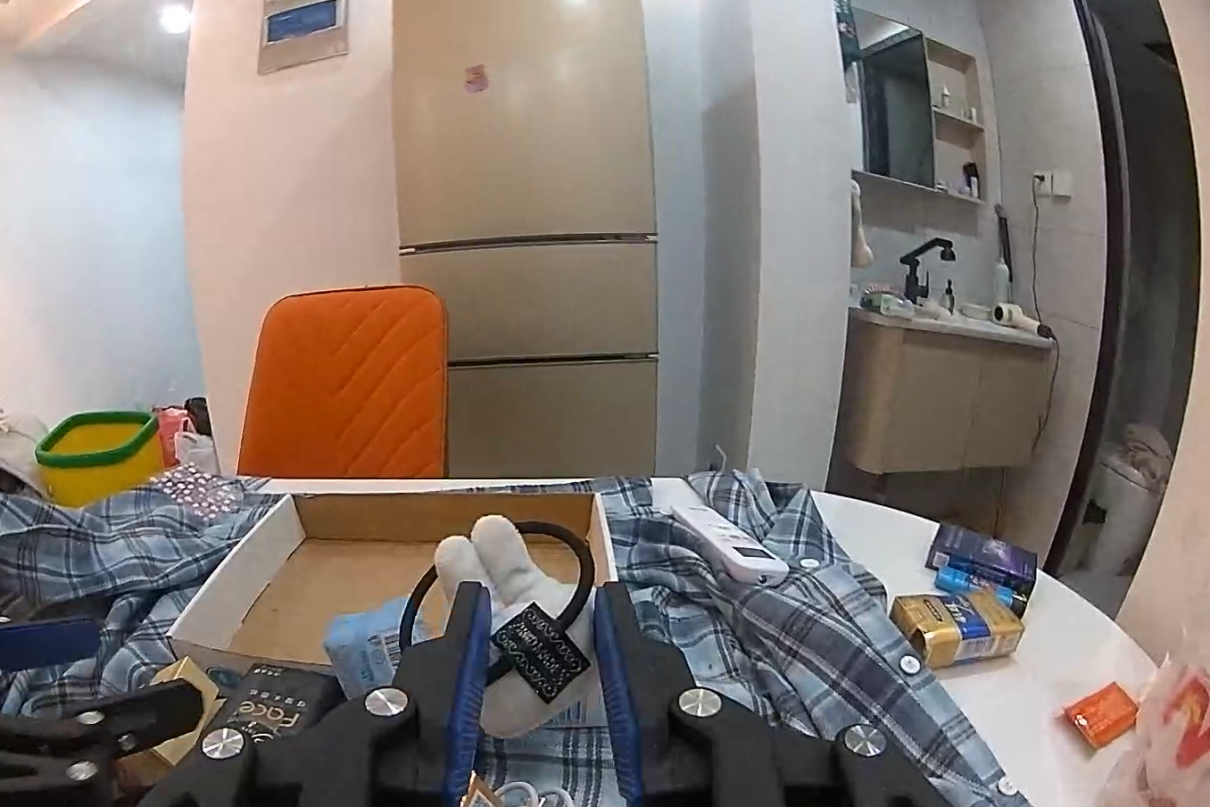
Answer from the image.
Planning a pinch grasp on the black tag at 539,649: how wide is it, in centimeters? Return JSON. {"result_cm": 1.4}
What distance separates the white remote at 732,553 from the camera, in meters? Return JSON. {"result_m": 0.326}
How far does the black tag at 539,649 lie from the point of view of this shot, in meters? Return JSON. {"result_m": 0.117}
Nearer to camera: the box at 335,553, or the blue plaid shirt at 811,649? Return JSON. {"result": "blue plaid shirt"}
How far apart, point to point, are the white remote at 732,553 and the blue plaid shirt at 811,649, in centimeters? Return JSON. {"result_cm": 9.1}
